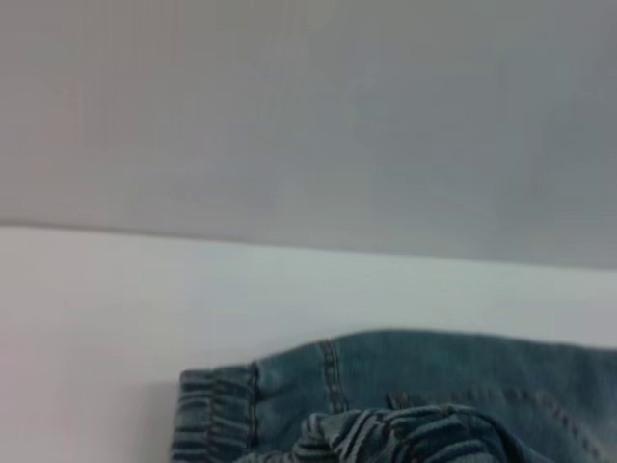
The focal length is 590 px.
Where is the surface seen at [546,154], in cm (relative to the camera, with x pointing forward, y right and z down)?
(42.2, 17.3, -5.7)

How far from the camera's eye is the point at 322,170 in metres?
0.41

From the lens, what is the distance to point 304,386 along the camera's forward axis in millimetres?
332

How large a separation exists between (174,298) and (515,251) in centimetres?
28.2

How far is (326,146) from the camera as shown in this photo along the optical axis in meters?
0.39

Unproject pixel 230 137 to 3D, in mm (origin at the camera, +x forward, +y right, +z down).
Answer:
(379, -46, -63)

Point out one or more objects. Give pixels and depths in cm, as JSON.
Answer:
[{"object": "waistband", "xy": [207, 414], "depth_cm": 30.8}]

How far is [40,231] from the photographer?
390 mm

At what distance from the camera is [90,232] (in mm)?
398

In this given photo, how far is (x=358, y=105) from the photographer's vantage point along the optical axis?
373 mm

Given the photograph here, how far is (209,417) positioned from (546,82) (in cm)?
28.9

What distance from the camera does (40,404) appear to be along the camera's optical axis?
0.31 meters

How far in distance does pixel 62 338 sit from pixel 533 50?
32.6 cm

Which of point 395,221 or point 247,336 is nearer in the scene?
point 247,336

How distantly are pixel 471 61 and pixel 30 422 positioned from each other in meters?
0.32

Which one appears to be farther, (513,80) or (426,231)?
(426,231)

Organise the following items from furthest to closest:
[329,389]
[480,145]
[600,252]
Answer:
1. [600,252]
2. [480,145]
3. [329,389]

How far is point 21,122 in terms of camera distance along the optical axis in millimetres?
357
